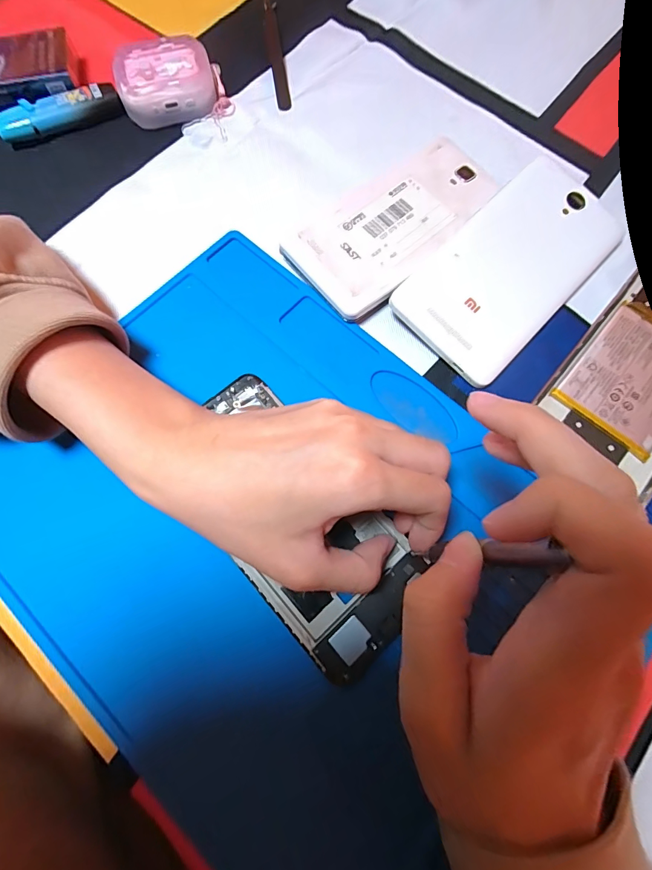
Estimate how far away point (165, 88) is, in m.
0.264
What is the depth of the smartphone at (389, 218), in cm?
25.0
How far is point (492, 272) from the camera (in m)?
0.231
